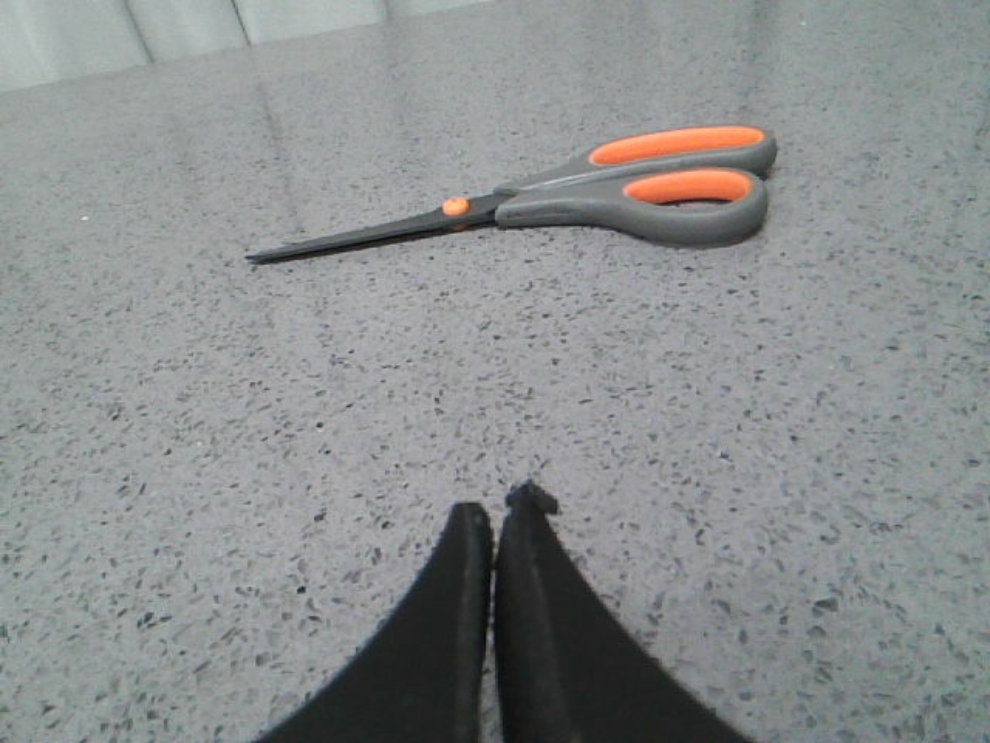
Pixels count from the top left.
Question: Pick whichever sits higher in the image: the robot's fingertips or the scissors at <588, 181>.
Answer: the scissors at <588, 181>

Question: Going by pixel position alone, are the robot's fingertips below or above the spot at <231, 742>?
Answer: above

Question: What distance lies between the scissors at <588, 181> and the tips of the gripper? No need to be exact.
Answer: 0.20 m

